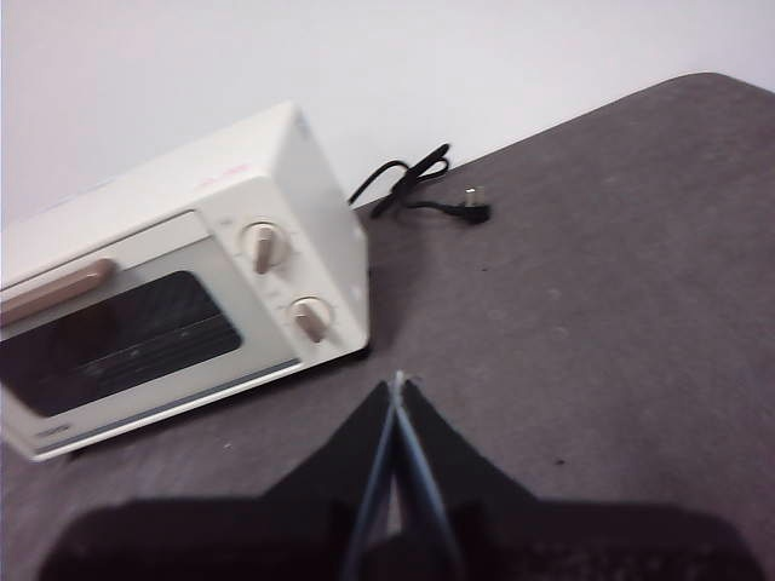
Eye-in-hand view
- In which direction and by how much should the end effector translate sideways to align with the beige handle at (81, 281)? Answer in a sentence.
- The arm's lateral step to align the jaws with the beige handle at (81, 281) is 9.0 inches left.
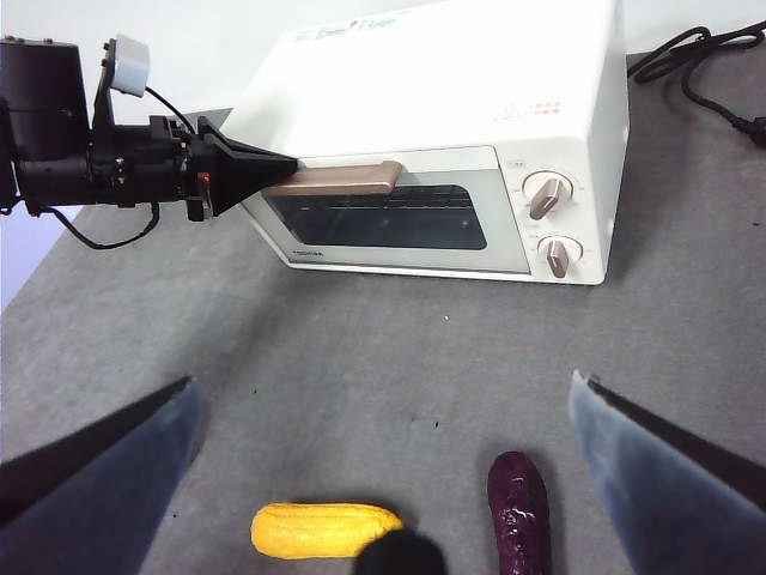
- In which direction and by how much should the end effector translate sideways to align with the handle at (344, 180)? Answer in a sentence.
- The arm's lateral step to align the jaws with the handle at (344, 180) is 1.5 inches left.
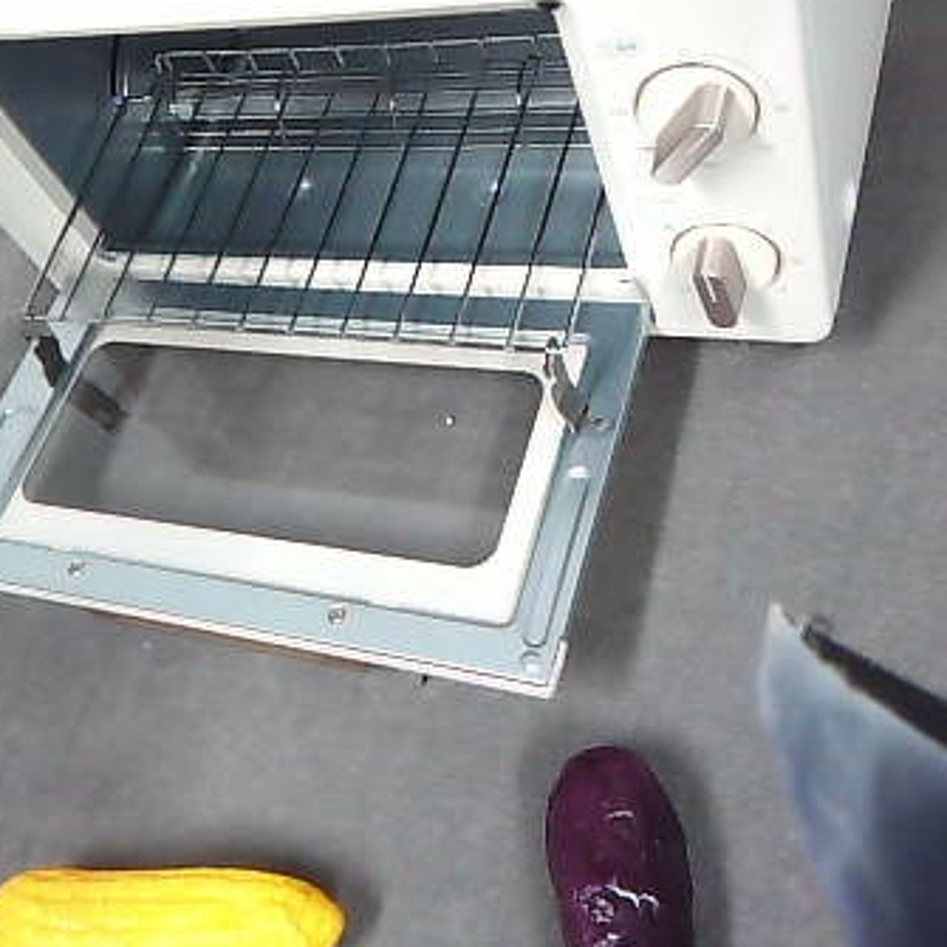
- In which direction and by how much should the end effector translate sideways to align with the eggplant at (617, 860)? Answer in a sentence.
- The arm's lateral step to align the jaws with the eggplant at (617, 860) is 3.3 inches right.
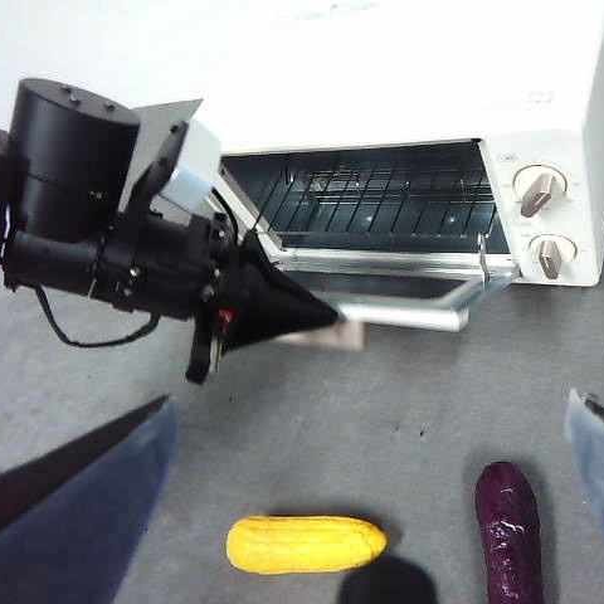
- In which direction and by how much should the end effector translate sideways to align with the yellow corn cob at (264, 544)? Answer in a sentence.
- The arm's lateral step to align the jaws with the yellow corn cob at (264, 544) is 3.5 inches left.
